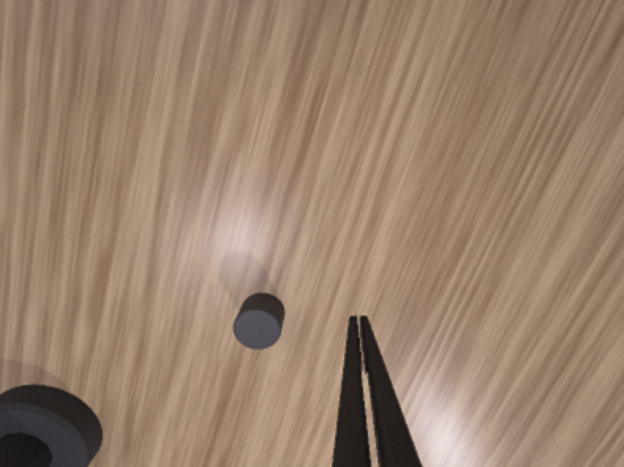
**Camera distance of the cylinder at (x=259, y=321)? Measure in cm.**
roughly 22.5 centimeters

**Need to know the nearer one: the point at (x=245, y=123) or the point at (x=466, y=333).**
the point at (x=245, y=123)

**I'm checking: the point at (x=236, y=158) further than 52 centimeters from the camera?**
nope

**Estimate the camera's range to the point at (x=337, y=286). Measure in cm.**
roughly 23.9 centimeters

**Are the camera and the point at (x=511, y=218) separated by more than 15 centimeters?**
yep

